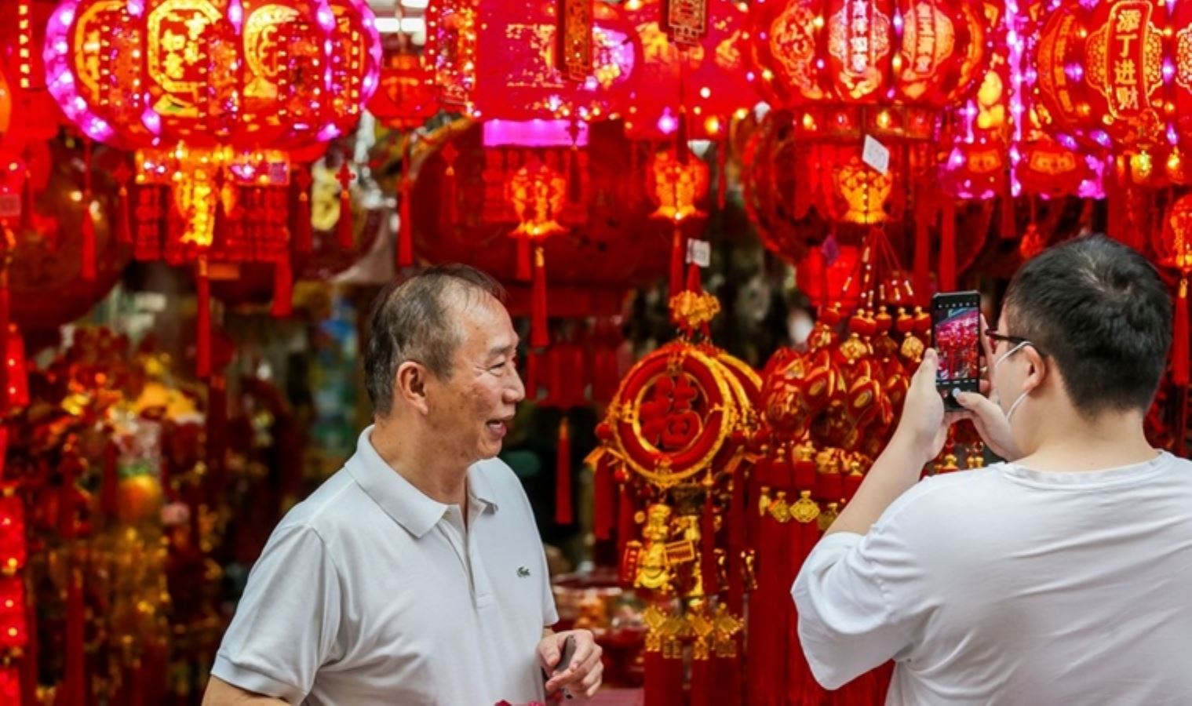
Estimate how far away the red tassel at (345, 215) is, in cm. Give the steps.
Opposite edges: (342, 187), (346, 249)
Actual size ≈ 14.5 cm
Size in pixels = √((346 - 342)² + (249 - 187)²) = 62 px
Focal length ≈ 2000 px
Depth = focal length · actual size / size in pixels = 2000 · 14.5 / 62 = 467.7 cm
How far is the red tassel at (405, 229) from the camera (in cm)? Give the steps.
Opposite edges: (405, 179), (405, 268)
Actual size ≈ 20.6 cm
Size in pixels = 268 - 179 = 89 px
Depth = focal length · actual size / size in pixels = 2000 · 20.6 / 89 = 462.9 cm
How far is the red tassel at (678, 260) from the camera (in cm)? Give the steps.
Opposite edges: (678, 224), (676, 294)
Actual size ≈ 15.9 cm
Size in pixels = √((678 - 676)² + (294 - 224)²) = 70 px
Depth = focal length · actual size / size in pixels = 2000 · 15.9 / 70 = 454.3 cm
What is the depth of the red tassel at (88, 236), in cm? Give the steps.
Opposite edges: (89, 201), (89, 281)
Actual size ≈ 19.2 cm
Size in pixels = 281 - 201 = 80 px
Depth = focal length · actual size / size in pixels = 2000 · 19.2 / 80 = 480.0 cm
